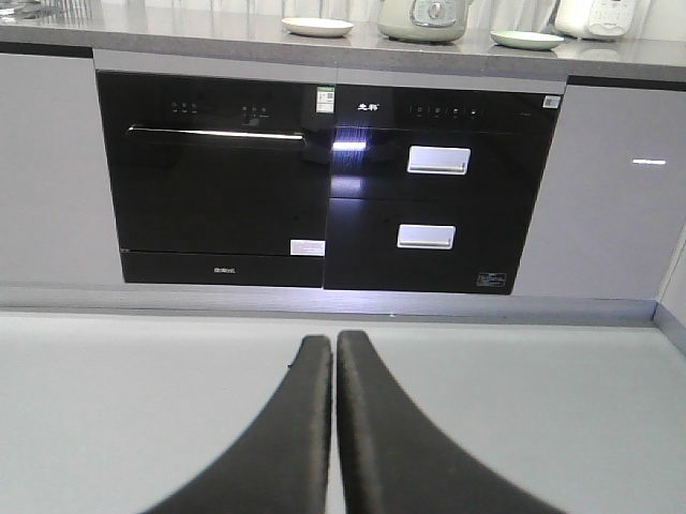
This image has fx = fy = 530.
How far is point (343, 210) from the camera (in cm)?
149.1
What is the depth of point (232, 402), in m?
1.32
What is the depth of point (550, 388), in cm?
143.6
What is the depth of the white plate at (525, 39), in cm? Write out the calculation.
True span ≈ 17.4 cm
Endpoints: (492, 38), (560, 42)
Span in the image = √((560 - 492)² + (42 - 38)²) = 68 px
Distance = focal length · true span / span in the image = 530 · 17.4 / 68 = 135.6 cm
